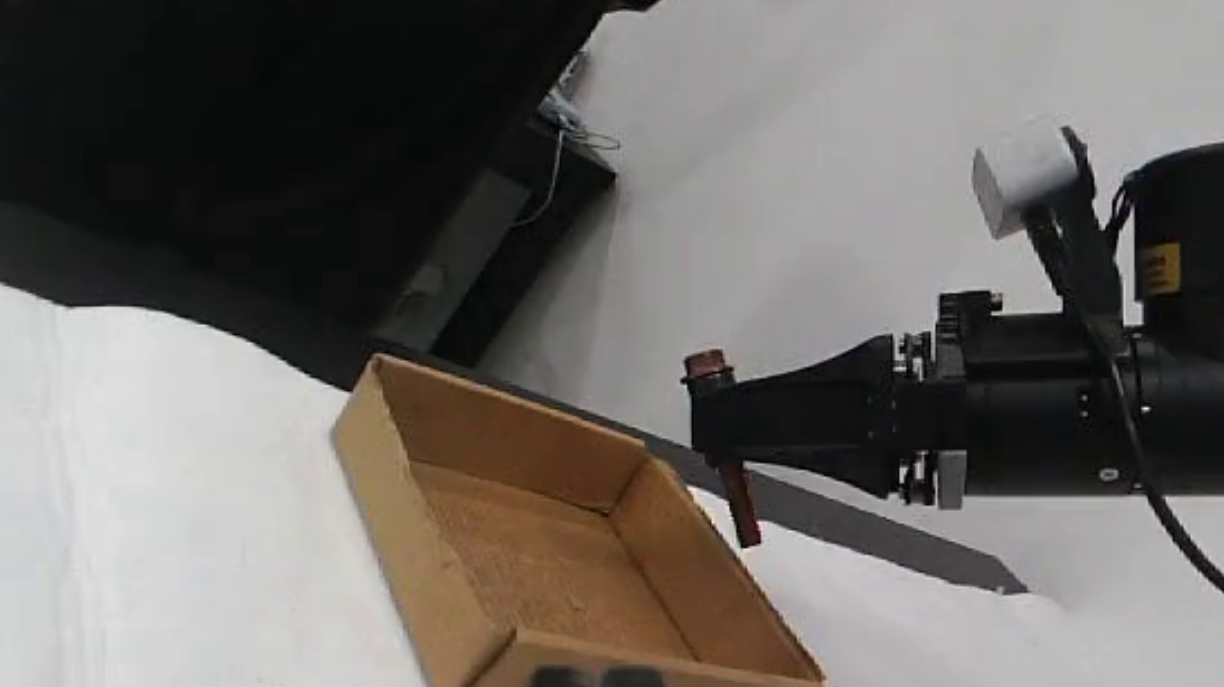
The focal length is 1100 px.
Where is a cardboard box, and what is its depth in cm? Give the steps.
Pixel: (535, 540)
Edge pixels: (366, 521), (816, 665)
Size in pixels = sqrt((816 - 366)**2 + (665 - 521)**2) = 472 px
True size ~ 18.2 cm
Depth = focal length * true size / size in pixels = 1100 * 18.2 / 472 = 42.4 cm
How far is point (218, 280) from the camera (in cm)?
49.9
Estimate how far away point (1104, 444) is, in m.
0.350
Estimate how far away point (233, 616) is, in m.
0.322
